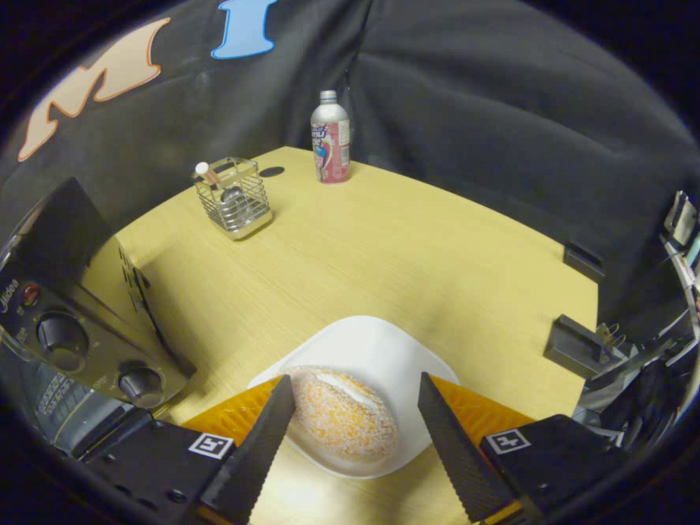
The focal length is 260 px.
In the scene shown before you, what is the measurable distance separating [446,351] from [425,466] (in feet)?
0.39

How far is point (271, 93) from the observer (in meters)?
0.50

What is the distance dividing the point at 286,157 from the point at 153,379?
1.795 ft

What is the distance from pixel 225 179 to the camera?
9.79 inches

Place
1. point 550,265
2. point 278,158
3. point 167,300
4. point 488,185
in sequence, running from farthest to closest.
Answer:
point 488,185
point 278,158
point 550,265
point 167,300

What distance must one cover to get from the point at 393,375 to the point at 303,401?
0.260ft

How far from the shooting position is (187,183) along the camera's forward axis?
0.49 m

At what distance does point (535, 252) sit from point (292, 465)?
40.0 cm

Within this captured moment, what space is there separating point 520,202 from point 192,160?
84.3 cm

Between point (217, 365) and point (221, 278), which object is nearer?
point (217, 365)

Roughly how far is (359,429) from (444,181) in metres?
0.78

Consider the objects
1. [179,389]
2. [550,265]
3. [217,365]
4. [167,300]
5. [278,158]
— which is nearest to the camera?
[179,389]

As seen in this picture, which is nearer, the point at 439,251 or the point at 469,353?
the point at 469,353

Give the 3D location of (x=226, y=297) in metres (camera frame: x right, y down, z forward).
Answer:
(-0.128, 0.039, 0.244)

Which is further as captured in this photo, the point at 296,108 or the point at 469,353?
the point at 296,108

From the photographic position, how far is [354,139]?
81.3cm

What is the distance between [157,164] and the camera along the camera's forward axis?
40.2 cm

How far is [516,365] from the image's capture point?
186mm

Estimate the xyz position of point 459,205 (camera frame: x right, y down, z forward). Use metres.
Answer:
(0.173, -0.107, 0.378)

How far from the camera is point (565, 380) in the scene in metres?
0.16

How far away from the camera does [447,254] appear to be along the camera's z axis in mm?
293

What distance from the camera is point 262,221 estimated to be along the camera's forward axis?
324 mm

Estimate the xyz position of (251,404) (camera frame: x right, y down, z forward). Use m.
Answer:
(-0.048, 0.076, 0.099)
